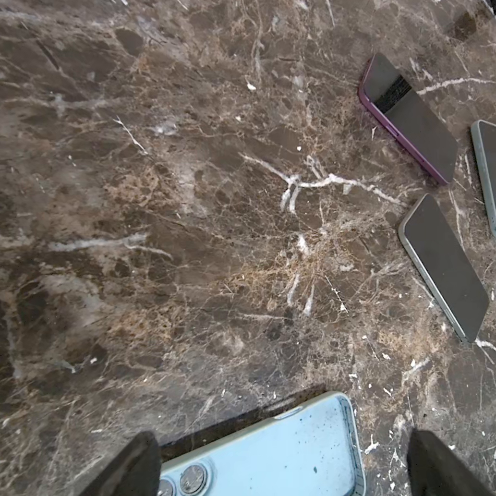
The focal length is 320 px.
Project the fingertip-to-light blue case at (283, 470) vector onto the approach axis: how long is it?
about 7.1 cm
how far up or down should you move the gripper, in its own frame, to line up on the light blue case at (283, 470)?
down 11.5 cm
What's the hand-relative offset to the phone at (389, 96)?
right 11.3 cm, then up 8.6 cm, then forward 30.8 cm
